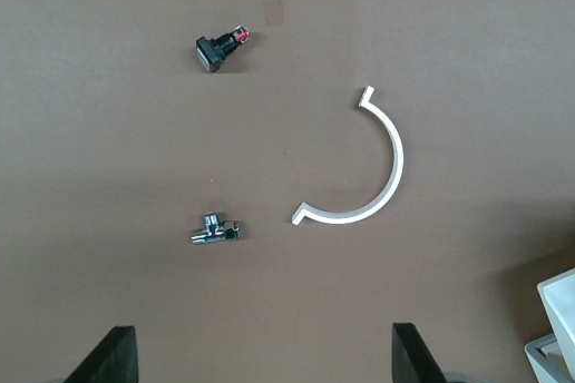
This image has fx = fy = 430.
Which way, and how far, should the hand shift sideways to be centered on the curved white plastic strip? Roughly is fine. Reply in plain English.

Roughly 26 mm to the right for the curved white plastic strip.

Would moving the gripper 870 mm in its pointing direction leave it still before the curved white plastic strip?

no

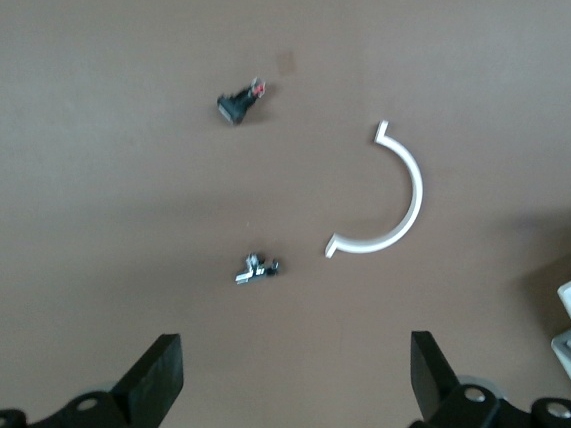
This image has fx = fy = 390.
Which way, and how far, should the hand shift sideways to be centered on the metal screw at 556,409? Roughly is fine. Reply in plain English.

Roughly 68 mm to the right for the metal screw at 556,409.

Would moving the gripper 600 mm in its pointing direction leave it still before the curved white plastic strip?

no

